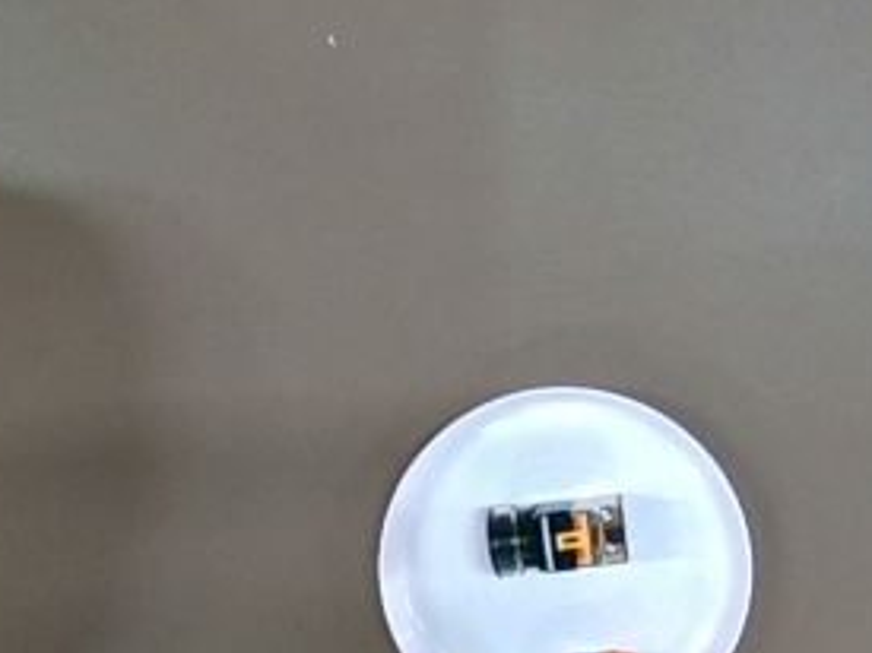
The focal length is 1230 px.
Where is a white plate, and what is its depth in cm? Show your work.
Pixel: (670, 607)
Edge pixels: (378, 568), (749, 568)
Apparent size = 749 − 378 = 371 px
Physical size ≈ 18.4 cm
Depth = focal length × physical size ÷ apparent size = 1230 × 18.4 ÷ 371 = 61.0 cm
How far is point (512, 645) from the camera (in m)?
0.63
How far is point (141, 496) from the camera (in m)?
0.63
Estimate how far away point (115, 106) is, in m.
0.60
